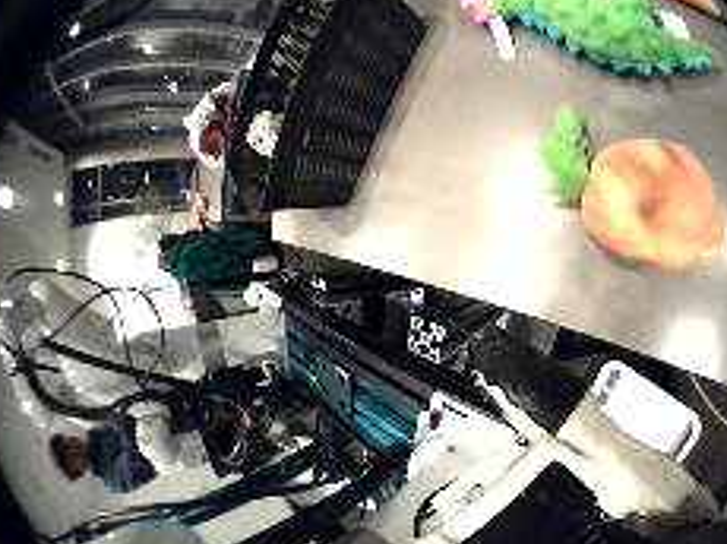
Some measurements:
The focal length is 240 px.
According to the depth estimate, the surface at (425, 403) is 229 millimetres from the camera.
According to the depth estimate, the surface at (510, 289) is 202 millimetres from the camera.
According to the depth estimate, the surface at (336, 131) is 284 millimetres from the camera.
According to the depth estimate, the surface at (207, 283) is 1240 millimetres from the camera.
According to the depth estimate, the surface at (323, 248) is 449 millimetres from the camera.
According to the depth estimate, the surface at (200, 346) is 388 millimetres from the camera.
